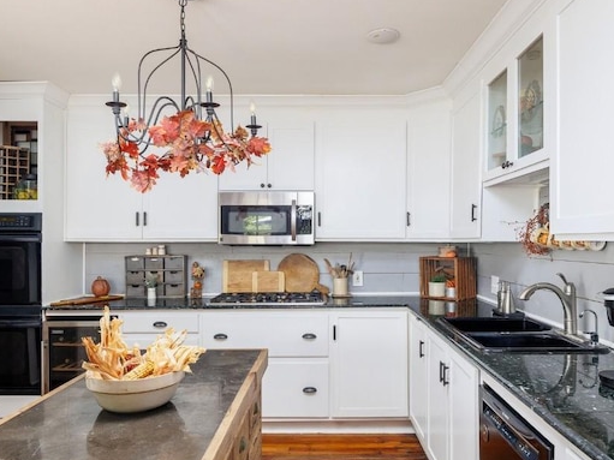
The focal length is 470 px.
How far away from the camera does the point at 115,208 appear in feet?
11.6

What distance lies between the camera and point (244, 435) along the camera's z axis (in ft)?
5.47

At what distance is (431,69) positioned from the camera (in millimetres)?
2983

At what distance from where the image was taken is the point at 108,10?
7.36 ft

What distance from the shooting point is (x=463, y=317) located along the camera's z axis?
103 inches

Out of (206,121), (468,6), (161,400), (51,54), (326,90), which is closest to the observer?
(161,400)

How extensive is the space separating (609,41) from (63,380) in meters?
3.53

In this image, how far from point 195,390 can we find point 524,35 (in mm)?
1990

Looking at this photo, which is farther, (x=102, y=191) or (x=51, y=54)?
(x=102, y=191)

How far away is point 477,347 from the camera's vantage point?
75.5 inches

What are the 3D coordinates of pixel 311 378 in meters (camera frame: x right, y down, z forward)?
(0.03, 1.04, 3.22)

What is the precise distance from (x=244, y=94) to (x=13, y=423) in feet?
8.81

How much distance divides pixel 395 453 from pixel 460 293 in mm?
1197

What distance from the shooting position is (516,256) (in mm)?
2900

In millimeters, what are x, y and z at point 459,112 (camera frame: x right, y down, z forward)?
(1021, -786, 3139)

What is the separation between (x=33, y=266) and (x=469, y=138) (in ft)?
9.90

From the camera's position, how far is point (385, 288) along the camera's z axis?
3.79 metres

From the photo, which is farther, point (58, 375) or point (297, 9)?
point (58, 375)

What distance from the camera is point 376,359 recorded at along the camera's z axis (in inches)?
126

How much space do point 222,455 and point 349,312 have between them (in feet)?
6.97

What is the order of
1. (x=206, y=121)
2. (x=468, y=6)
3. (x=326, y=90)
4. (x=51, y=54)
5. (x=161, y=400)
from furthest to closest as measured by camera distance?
(x=326, y=90) → (x=51, y=54) → (x=468, y=6) → (x=206, y=121) → (x=161, y=400)

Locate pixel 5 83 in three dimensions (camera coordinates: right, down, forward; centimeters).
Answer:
(-208, -101, 326)

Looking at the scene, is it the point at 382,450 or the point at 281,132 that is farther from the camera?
the point at 281,132
